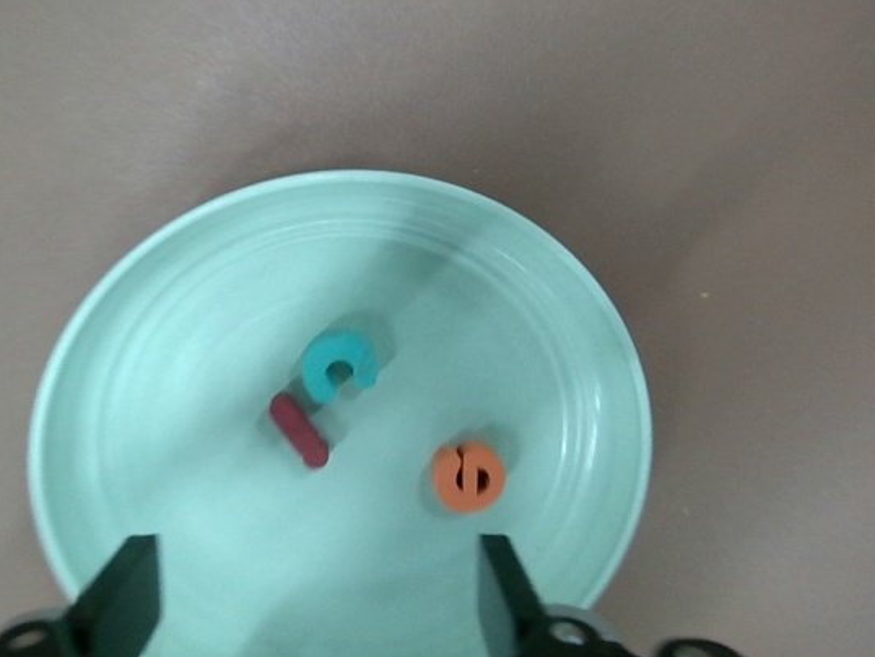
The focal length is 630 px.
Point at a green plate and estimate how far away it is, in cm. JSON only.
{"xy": [316, 586], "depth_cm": 23.0}
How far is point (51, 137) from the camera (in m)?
0.190
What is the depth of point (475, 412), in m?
0.218
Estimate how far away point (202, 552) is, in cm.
22.1
